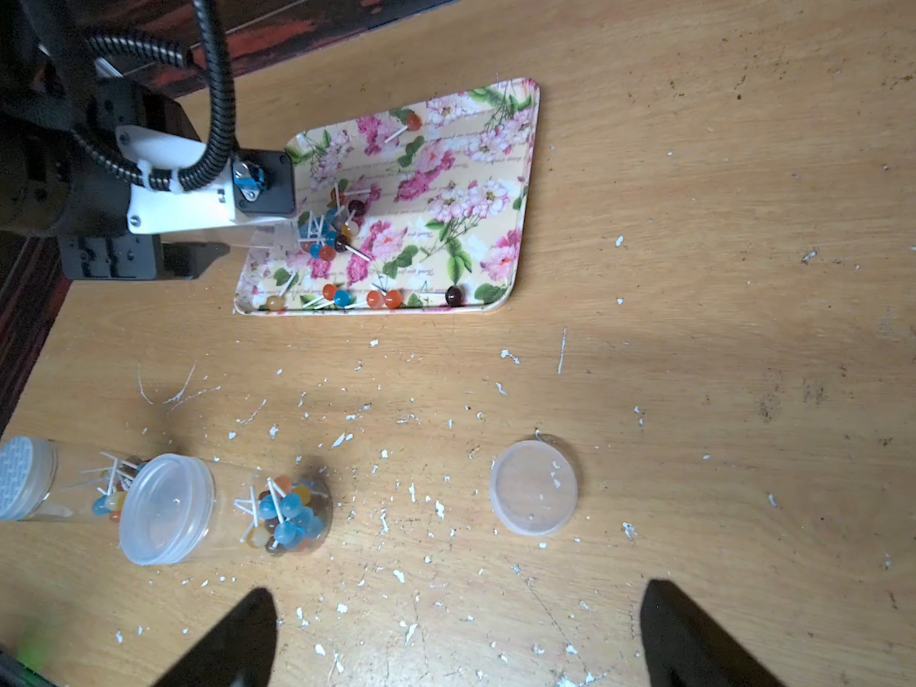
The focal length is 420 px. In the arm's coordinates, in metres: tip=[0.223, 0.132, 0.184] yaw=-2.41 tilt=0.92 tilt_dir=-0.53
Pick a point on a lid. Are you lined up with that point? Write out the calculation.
Lid: pixel (533, 488)
Where the gripper would land if lowered vertically: (567, 578)
Gap right in the picture ≈ -0.015 m
Gap up in the picture ≈ 0.049 m
Picture right, in the arm's axes = (cos(yaw), sin(yaw)) = (cos(-2.41), sin(-2.41)) = (-0.744, -0.668)
Picture up, in the arm's axes = (-sin(yaw), cos(yaw)) = (0.668, -0.744)
Move = gap right × picture right + gap up × picture up = -0.015 × (-0.744, -0.668) + 0.049 × (0.668, -0.744) = (0.044, -0.026) m
New position = tip + move = (0.223, 0.132) + (0.044, -0.026) = (0.267, 0.106) m
Distance to move = √(0.044² + (-0.026)²) = 0.051 m
Lined up (within 0.02 m)? 0.051 ≥ 0.02, so no
